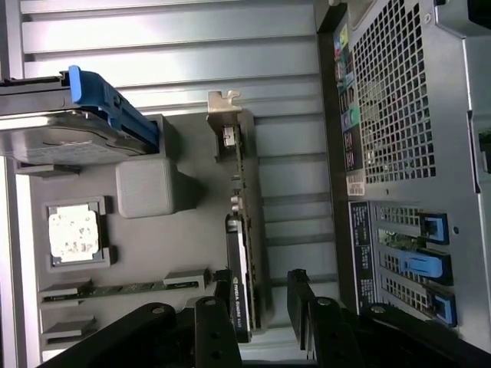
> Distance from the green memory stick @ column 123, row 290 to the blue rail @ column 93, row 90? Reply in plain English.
About 19.6 centimeters, straight-line.
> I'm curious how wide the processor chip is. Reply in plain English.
My estimate is 4.6 centimeters.
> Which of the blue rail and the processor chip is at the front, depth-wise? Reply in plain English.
It's the blue rail.
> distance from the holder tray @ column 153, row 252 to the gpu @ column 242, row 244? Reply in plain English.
My estimate is 11.5 centimeters.
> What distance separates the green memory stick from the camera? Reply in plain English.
About 27.1 centimeters.
